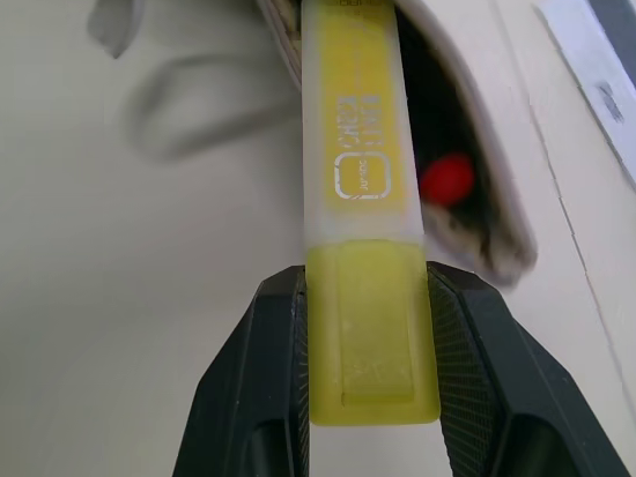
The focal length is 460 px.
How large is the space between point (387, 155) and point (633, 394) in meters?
0.25

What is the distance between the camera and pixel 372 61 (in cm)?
11.2

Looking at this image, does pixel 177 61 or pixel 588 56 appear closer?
pixel 177 61

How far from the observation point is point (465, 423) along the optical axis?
6.7 centimetres

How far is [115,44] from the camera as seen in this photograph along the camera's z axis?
15.0 cm

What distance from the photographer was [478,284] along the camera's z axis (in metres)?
0.08

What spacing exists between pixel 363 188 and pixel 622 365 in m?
0.25

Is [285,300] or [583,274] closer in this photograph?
[285,300]

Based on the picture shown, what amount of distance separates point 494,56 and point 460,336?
0.26 m

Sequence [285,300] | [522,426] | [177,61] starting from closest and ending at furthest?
[522,426] → [285,300] → [177,61]

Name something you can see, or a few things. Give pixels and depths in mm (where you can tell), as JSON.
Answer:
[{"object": "highlighter", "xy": [363, 207], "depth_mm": 96}, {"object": "red marker", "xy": [448, 178]}]

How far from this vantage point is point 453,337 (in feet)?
0.24

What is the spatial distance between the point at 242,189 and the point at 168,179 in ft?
0.08

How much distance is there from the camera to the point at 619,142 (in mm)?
323

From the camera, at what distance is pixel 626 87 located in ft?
1.01

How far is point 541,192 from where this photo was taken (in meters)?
0.27

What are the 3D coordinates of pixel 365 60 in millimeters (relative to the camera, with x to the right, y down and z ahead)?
(12, -43, 112)

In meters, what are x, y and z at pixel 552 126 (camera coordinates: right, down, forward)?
(0.150, -0.072, 0.293)
